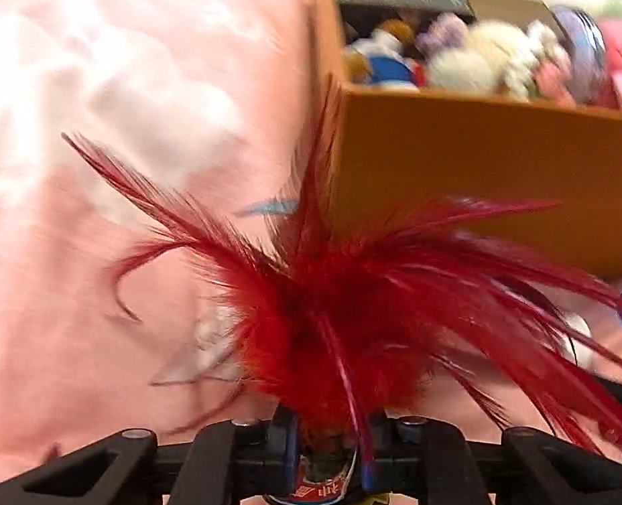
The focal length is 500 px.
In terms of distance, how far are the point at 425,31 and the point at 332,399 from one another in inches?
9.65

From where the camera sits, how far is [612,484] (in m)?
0.068

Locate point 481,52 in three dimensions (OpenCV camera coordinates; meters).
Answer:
(0.091, -0.109, 0.244)

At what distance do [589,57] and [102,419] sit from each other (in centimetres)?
31.6

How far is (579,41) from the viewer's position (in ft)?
0.847

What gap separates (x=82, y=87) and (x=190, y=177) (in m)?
0.067

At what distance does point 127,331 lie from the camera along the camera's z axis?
0.181 meters

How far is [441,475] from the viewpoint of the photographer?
0.077 meters

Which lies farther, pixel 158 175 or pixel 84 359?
pixel 158 175

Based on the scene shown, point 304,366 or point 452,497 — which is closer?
point 452,497

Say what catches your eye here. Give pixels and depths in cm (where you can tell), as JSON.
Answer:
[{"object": "red feather shuttlecock", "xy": [350, 330], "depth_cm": 11.6}, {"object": "orange box", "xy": [565, 176]}]

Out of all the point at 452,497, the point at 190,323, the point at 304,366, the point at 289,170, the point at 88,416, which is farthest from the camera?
the point at 289,170

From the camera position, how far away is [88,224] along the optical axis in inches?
7.06

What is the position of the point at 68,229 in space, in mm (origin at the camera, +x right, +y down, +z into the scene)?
(-92, -10, 174)

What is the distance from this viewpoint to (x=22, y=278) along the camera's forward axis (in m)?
0.161

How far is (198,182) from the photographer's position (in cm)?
22.7

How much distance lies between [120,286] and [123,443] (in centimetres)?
10.5

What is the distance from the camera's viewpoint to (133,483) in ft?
0.246
